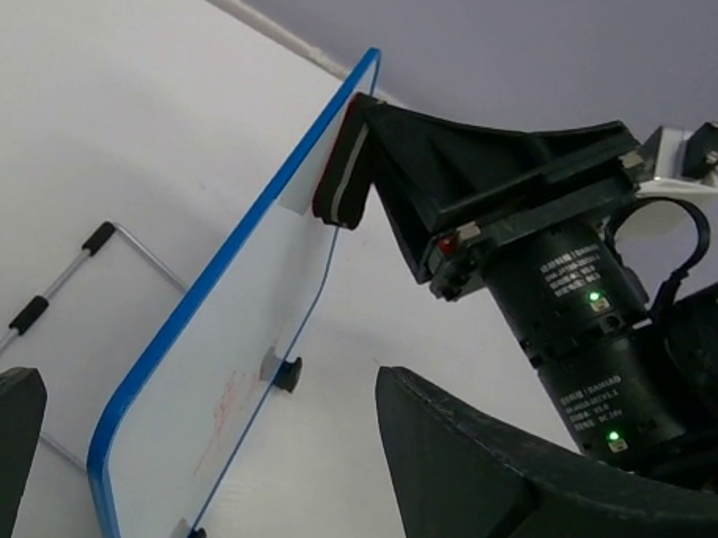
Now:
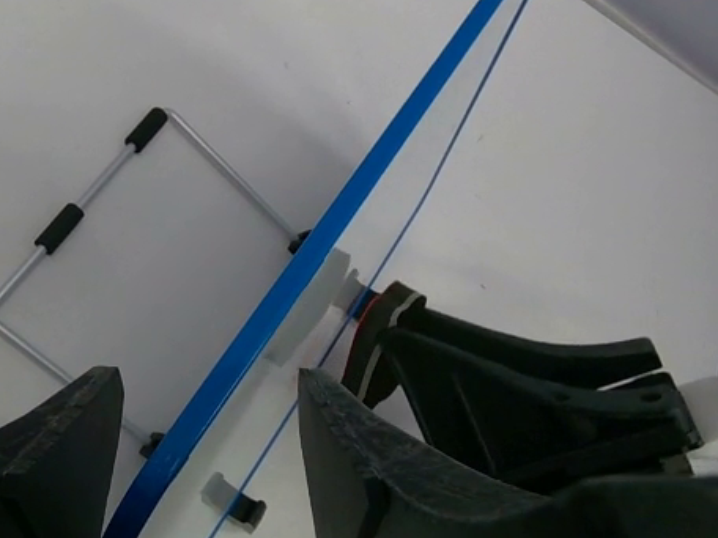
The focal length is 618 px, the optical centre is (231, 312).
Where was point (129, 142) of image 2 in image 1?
[85, 248]
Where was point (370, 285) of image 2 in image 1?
[285, 358]
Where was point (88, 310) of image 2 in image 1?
[54, 379]
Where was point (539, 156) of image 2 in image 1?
hidden
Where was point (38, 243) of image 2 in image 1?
[12, 326]
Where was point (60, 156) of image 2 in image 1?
[29, 259]
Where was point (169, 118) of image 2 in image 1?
[116, 230]
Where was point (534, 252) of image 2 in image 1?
[421, 329]
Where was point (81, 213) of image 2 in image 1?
[46, 302]
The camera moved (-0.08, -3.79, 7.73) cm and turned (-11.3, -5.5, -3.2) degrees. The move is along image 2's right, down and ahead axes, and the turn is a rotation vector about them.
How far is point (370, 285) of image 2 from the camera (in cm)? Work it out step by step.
In image 1: (285, 358)
Lens distortion: small
With the camera's turn undone = (285, 358) rotated by (11.3, 5.5, 3.2) degrees = (347, 240)
Parallax in y = 240 - 285 = -45 px
Pixels from centre = 240 - 312 = -72 px
Depth = (focal length · move down - pixels from centre · move ahead) / parallax = (618 · (-3.79) - (-72) · 7.73) / (-45) = (-2342.22 - (-556.56)) / (-45) = -1785.66 / (-45) = 39.7 cm
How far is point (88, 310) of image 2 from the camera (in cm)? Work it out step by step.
In image 1: (54, 379)
Lens distortion: small
With the camera's turn undone = (54, 379) rotated by (11.3, 5.5, 3.2) degrees = (117, 248)
Parallax in y = 248 - 310 = -62 px
Pixels from centre = 248 - 312 = -64 px
Depth = (focal length · move down - pixels from centre · move ahead) / parallax = (618 · (-3.79) - (-64) · 7.73) / (-62) = (-2342.22 - (-494.72)) / (-62) = -1847.5 / (-62) = 29.8 cm
